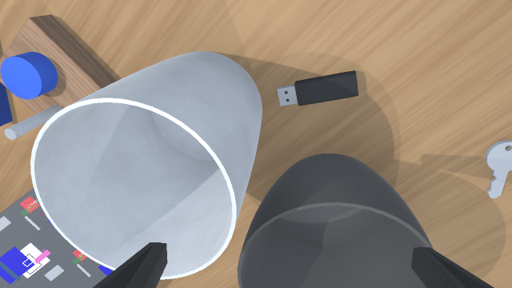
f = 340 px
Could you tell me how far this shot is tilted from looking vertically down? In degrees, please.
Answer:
27
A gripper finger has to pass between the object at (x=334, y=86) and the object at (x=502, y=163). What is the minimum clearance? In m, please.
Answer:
0.10
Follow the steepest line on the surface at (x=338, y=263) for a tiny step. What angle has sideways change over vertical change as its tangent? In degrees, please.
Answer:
15
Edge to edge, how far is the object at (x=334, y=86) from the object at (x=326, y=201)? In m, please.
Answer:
0.04
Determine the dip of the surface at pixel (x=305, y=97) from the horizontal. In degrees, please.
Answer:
0
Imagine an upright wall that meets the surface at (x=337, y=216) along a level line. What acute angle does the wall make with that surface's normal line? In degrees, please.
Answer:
0
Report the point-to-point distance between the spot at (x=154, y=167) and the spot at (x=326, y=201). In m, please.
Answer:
0.12
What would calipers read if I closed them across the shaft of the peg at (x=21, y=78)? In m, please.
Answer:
0.03
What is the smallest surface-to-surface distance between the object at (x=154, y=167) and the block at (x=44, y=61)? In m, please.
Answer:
0.02
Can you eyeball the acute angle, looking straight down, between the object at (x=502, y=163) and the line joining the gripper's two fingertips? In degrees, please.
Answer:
78
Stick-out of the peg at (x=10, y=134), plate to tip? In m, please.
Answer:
0.04
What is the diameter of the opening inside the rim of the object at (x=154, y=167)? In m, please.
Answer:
0.09
